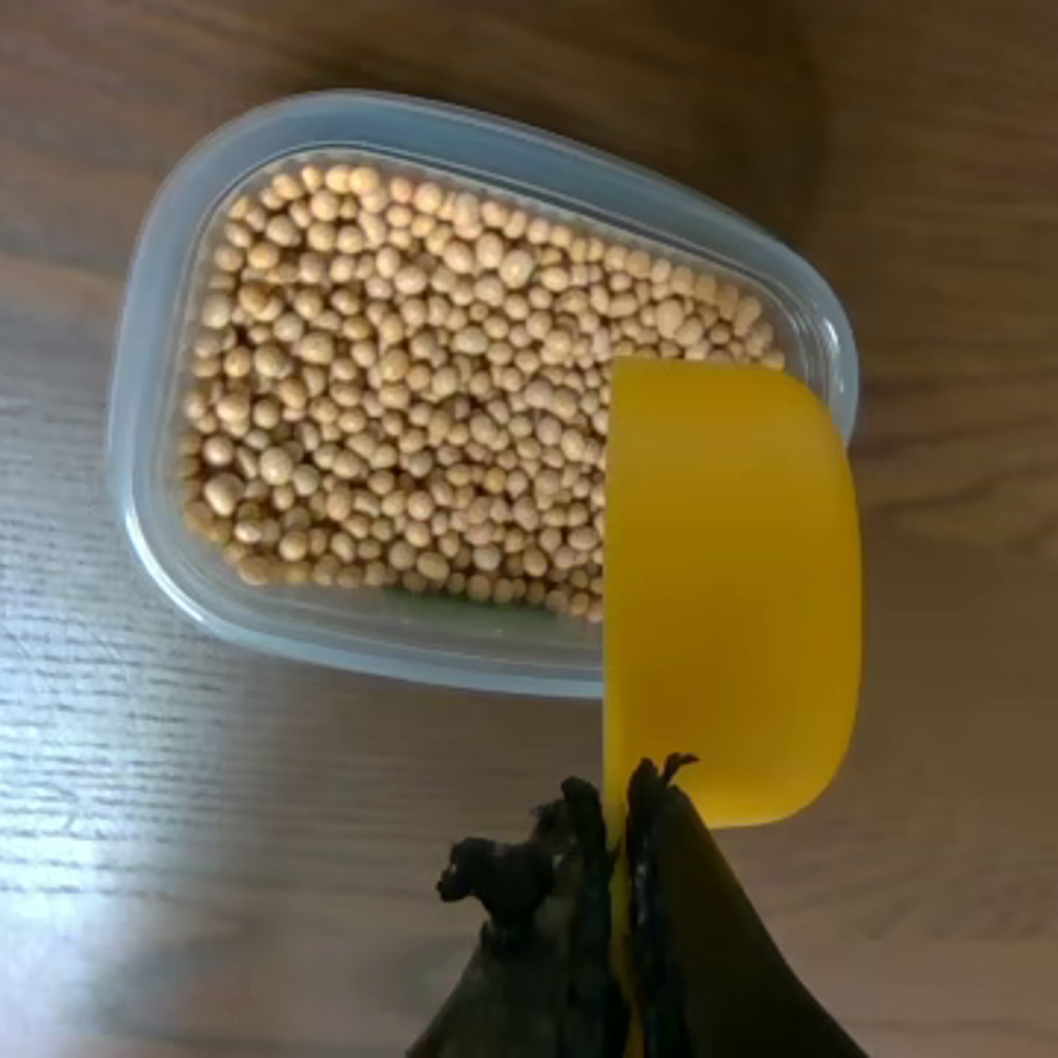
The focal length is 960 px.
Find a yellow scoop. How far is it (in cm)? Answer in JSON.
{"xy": [730, 515], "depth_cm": 11.5}
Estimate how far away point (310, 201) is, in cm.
20.1
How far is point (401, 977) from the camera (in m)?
0.34
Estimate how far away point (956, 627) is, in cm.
36.3
